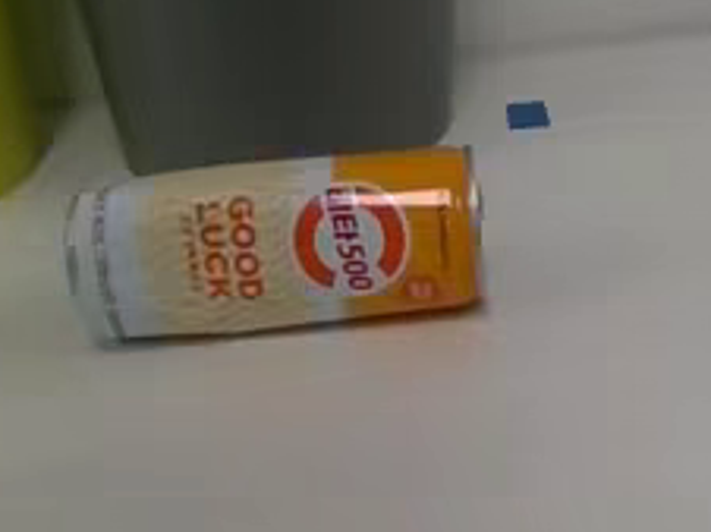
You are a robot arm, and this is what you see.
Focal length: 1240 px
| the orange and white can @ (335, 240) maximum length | 13.2 cm |
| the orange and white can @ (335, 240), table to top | 5.3 cm |
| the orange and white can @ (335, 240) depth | 38.9 cm |
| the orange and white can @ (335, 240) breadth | 5.4 cm |
